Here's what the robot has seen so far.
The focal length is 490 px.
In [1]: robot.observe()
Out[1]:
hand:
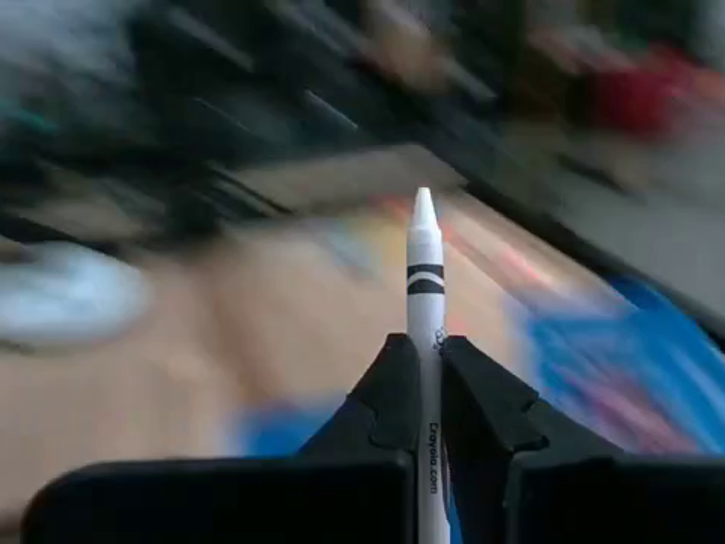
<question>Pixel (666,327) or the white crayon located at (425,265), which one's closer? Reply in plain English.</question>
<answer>The white crayon located at (425,265), it seems.</answer>
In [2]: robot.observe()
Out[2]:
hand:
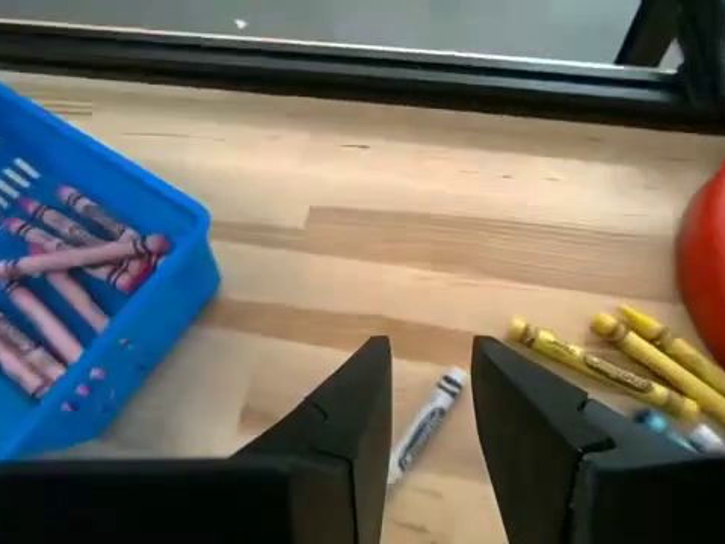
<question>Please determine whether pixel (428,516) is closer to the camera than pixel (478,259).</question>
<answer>yes</answer>
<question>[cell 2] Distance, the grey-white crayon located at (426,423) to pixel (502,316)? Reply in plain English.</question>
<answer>They're about 5.9 centimetres apart.</answer>
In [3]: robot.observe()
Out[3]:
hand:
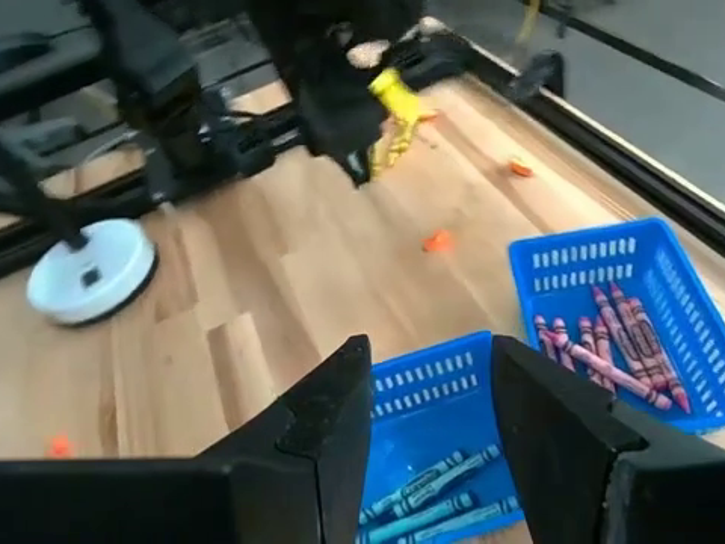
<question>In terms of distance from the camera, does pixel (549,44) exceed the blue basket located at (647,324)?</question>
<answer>yes</answer>
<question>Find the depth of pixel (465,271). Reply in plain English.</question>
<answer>Roughly 42.5 centimetres.</answer>
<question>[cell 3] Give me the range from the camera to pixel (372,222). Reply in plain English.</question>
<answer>It's 49.4 centimetres away.</answer>
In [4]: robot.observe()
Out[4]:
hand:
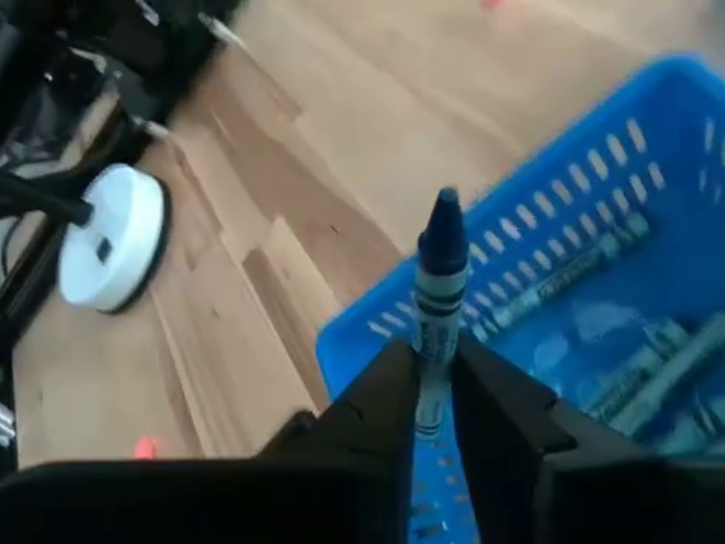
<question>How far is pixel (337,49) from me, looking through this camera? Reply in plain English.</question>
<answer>About 33.0 centimetres.</answer>
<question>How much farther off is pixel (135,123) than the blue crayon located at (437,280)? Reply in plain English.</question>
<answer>Depth difference is 36.7 centimetres.</answer>
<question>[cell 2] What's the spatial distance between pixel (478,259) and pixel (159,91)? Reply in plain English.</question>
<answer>Close to 21.5 centimetres.</answer>
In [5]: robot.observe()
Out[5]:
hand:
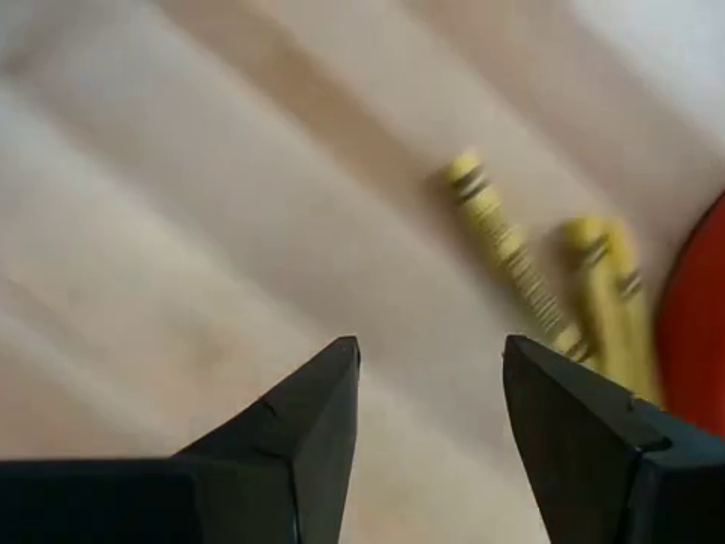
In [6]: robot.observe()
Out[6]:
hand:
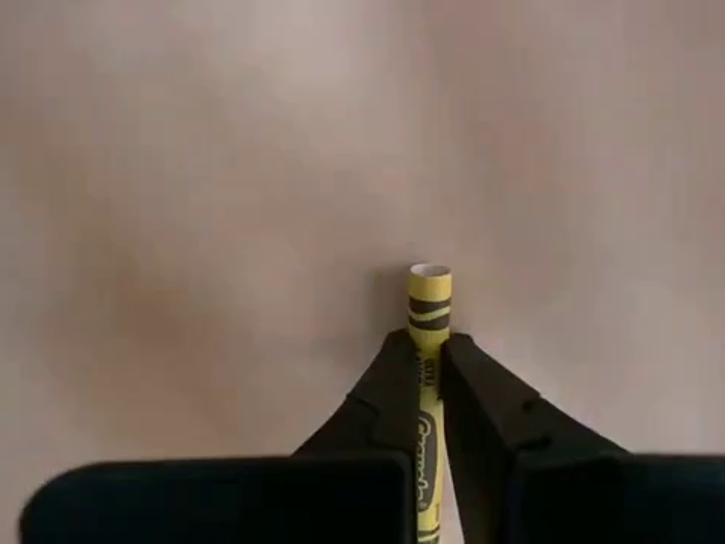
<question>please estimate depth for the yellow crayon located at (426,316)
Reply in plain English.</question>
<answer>Roughly 10.4 centimetres.</answer>
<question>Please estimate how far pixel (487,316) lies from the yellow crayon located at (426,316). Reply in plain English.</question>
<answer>About 1.6 centimetres, straight-line.</answer>
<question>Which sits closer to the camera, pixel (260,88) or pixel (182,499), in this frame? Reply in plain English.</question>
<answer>Pixel (182,499), I think.</answer>
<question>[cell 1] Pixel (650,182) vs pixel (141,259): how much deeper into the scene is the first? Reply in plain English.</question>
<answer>Pixel (650,182) sits 241.8 centimetres further back.</answer>
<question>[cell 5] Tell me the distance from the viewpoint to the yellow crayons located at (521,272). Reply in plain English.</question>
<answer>It's 15.0 centimetres away.</answer>
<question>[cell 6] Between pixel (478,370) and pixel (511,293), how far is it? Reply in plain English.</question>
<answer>Best guess: 3.1 centimetres.</answer>
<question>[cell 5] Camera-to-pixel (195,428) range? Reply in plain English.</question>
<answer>Its depth is about 15.5 centimetres.</answer>
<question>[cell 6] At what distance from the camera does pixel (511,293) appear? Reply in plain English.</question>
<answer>I'd estimate 10.8 centimetres.</answer>
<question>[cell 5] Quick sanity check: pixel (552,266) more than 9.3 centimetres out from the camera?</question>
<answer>yes</answer>
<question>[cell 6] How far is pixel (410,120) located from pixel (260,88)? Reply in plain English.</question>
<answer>Approximately 3.0 centimetres.</answer>
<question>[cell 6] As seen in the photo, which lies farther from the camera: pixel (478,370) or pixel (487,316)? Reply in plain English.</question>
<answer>I think pixel (487,316).</answer>
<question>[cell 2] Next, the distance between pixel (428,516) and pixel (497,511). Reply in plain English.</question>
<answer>Estimated: 2.7 centimetres.</answer>
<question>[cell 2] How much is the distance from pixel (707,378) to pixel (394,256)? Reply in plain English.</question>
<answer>Around 14.3 centimetres, point to point.</answer>
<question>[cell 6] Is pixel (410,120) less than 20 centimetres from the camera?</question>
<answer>yes</answer>
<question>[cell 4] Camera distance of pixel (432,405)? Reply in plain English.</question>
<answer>Around 10.5 centimetres.</answer>
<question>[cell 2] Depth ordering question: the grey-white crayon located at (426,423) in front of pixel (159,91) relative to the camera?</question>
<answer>yes</answer>
